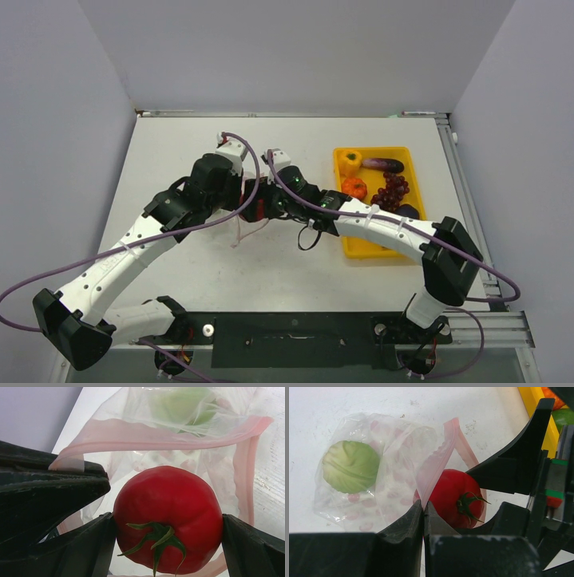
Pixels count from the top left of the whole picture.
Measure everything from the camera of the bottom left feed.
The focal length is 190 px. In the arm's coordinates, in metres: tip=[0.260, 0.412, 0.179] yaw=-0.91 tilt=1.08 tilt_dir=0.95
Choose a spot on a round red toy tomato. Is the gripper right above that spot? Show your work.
Round red toy tomato: pixel (172, 498)
Spot straight below the gripper: (168, 517)
Offset right in the picture ≈ 0.021 m
Offset up in the picture ≈ 0.010 m
Picture right, in the arm's axes = (cos(yaw), sin(yaw)) = (cos(-0.91), sin(-0.91)) = (0.614, -0.790)
Picture up, in the arm's axes = (-sin(yaw), cos(yaw)) = (0.790, 0.614)
Move = offset right × picture right + offset up × picture up = 0.021 × (0.614, -0.790) + 0.010 × (0.790, 0.614) = (0.021, -0.010) m
New position = tip + move = (0.260, 0.412) + (0.021, -0.010) = (0.281, 0.402) m
Length of the move = √(0.021² + (-0.010)²) = 0.023 m
Lined up (within 0.02 m)? 0.023 ≥ 0.02, so no
